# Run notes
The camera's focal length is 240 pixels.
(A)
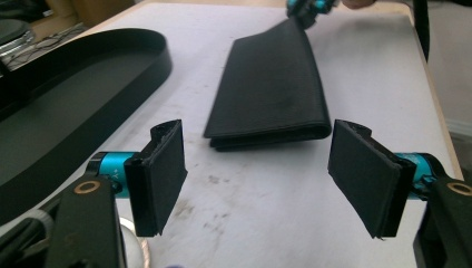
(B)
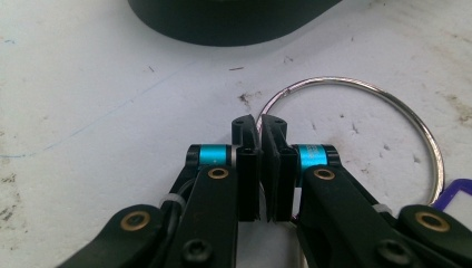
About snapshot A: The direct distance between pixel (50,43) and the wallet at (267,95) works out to 261.7 centimeters.
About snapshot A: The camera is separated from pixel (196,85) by 27.9 centimeters.
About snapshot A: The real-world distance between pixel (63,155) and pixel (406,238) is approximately 24.6 centimeters.
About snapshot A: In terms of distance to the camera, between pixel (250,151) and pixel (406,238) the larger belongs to pixel (250,151).
